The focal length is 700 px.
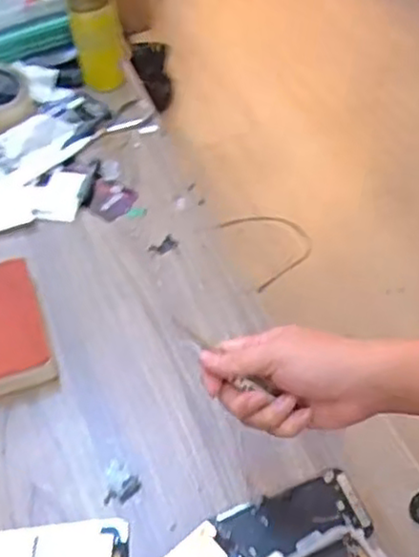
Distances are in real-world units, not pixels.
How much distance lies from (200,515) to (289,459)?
0.106 meters

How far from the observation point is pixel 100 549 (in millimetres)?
653

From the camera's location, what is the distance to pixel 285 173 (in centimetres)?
197.0

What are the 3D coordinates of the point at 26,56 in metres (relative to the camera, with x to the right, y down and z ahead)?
(-0.282, -0.339, 1.107)

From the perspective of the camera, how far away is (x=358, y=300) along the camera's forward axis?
173.1 centimetres

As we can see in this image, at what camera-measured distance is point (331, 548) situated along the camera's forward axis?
1.962 feet

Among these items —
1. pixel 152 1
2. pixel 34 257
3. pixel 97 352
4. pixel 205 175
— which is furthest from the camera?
pixel 152 1

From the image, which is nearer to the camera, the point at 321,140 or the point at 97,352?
the point at 97,352

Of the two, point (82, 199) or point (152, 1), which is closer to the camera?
point (82, 199)

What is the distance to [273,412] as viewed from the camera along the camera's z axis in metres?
0.551

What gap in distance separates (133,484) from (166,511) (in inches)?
1.81

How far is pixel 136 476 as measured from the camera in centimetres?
70.3

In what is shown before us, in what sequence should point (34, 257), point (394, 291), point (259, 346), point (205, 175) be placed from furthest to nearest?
point (205, 175) > point (394, 291) > point (34, 257) > point (259, 346)

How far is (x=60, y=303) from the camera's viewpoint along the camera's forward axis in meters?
0.855

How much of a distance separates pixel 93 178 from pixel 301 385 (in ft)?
1.772

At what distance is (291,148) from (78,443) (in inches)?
54.66

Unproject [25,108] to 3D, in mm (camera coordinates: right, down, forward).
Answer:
(-270, -247, 1044)

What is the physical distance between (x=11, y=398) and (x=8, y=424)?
0.030m

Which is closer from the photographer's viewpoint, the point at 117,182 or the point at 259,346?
the point at 259,346

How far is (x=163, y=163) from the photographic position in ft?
3.293

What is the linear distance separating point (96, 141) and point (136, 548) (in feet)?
1.955

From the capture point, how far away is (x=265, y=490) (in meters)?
0.680

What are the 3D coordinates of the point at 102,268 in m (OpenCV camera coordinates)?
(-0.136, -0.012, 0.889)
